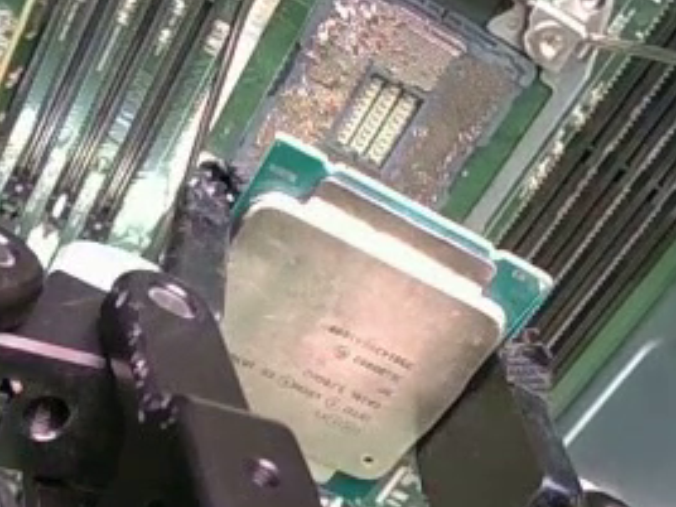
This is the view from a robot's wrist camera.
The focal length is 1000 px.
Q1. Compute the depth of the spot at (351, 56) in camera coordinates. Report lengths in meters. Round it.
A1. About 0.23 meters

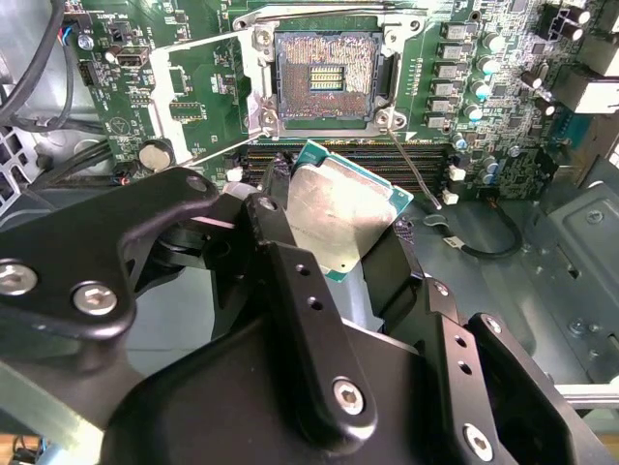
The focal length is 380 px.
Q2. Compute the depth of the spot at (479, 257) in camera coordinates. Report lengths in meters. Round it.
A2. About 0.24 meters

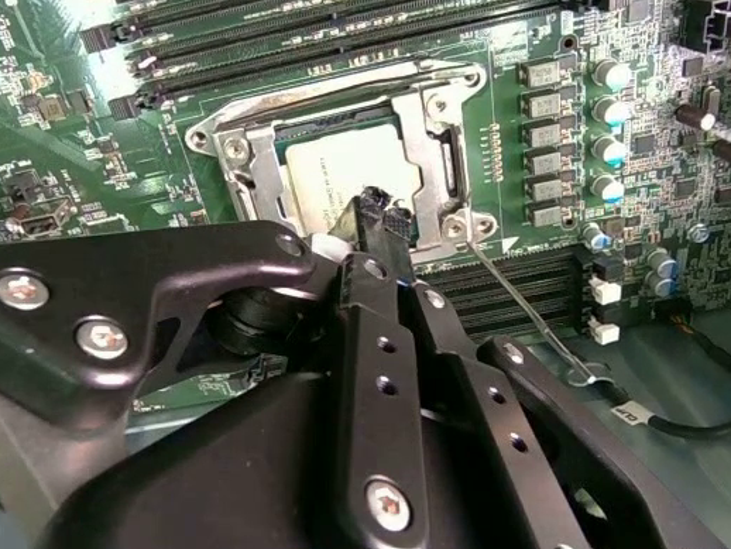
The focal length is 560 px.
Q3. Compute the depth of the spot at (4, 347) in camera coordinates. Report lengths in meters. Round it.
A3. About 0.06 meters

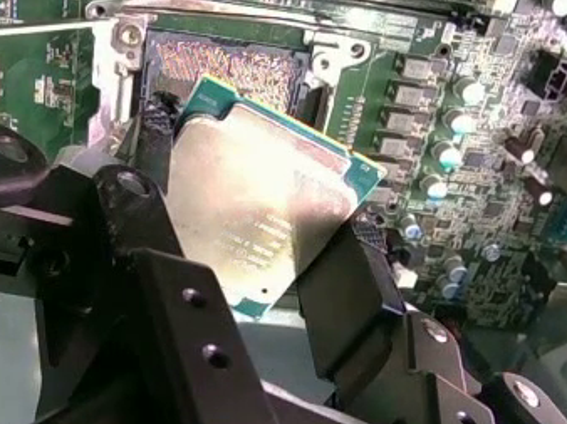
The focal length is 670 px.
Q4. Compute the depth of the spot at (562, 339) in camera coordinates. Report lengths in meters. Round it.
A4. About 0.28 meters

